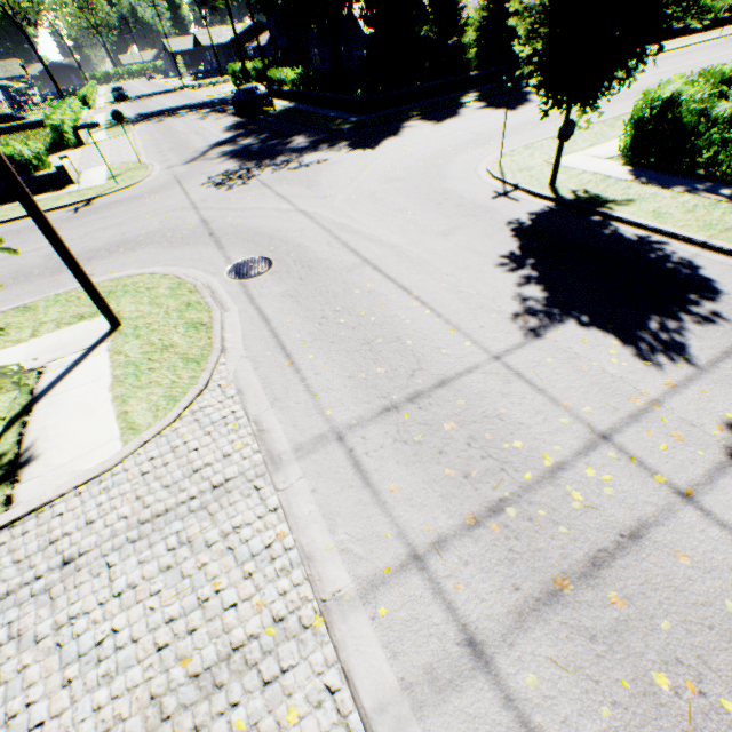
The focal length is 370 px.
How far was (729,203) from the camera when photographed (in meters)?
8.21

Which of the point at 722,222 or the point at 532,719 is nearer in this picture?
the point at 532,719

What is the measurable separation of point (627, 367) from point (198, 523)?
235 inches

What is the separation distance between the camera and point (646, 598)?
3221mm

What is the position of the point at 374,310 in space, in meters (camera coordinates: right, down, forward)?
(0.16, -1.05, 6.93)

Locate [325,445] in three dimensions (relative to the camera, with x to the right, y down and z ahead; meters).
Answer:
(-0.53, 1.04, 4.79)

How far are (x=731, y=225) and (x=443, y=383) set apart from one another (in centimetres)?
737

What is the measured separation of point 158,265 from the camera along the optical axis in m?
9.58

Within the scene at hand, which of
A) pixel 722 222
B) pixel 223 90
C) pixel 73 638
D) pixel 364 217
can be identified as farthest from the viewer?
pixel 223 90

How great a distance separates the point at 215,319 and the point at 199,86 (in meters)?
67.0

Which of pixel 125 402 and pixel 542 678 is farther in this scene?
pixel 125 402

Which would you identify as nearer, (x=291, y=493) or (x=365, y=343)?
(x=291, y=493)

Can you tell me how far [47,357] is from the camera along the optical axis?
6.96 metres

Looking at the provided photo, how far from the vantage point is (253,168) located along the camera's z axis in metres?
15.8

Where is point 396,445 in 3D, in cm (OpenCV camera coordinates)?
(39, 101, 467)

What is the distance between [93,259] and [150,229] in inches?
79.1

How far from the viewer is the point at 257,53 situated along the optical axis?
59188 millimetres

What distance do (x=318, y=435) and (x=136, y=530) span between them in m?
2.33

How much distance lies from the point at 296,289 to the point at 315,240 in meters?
2.38

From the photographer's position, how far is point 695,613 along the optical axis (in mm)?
3107

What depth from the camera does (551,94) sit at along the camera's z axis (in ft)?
28.5

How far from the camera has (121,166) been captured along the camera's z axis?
19.0m

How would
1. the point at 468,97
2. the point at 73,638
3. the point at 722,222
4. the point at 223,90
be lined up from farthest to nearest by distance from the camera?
1. the point at 223,90
2. the point at 468,97
3. the point at 722,222
4. the point at 73,638
